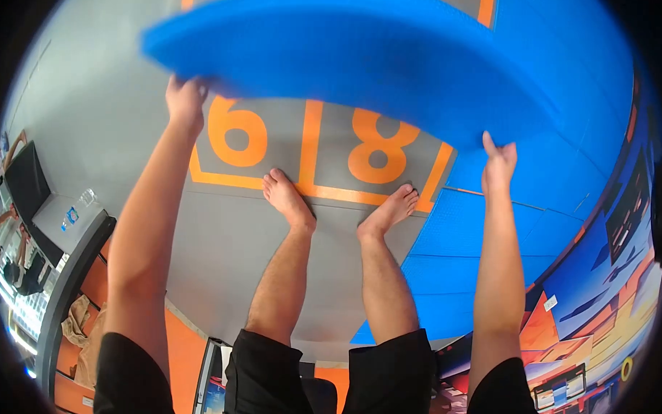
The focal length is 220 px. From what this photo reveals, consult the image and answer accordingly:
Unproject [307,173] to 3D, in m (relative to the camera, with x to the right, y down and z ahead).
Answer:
(-0.066, -0.097, 0.631)

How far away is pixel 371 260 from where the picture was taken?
57.7cm

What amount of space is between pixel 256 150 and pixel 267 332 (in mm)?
462

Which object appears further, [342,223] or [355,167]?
[342,223]

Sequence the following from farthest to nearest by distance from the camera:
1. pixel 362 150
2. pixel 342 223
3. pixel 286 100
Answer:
pixel 342 223 > pixel 362 150 > pixel 286 100

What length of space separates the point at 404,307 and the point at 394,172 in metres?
0.36

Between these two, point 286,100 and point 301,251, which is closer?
point 286,100

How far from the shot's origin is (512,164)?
0.30m

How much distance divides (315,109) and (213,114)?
0.28 metres

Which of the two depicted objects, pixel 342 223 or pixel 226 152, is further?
pixel 342 223

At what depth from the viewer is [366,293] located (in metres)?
0.52

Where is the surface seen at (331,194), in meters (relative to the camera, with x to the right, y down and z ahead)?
(0.002, -0.037, 0.677)

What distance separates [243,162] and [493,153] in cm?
62.5

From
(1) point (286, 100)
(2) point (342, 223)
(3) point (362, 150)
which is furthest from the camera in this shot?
(2) point (342, 223)

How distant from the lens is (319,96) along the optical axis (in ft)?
1.58

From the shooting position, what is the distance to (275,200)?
0.66 meters

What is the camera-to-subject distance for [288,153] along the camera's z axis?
0.58 m

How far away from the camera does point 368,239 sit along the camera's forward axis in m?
0.64

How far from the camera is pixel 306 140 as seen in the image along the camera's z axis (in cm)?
56.1

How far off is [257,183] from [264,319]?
15.95 inches

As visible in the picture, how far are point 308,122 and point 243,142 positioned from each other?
19.2cm

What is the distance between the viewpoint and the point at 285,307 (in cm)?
44.0

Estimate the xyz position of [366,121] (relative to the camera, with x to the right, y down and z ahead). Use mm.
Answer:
(87, -211, 515)
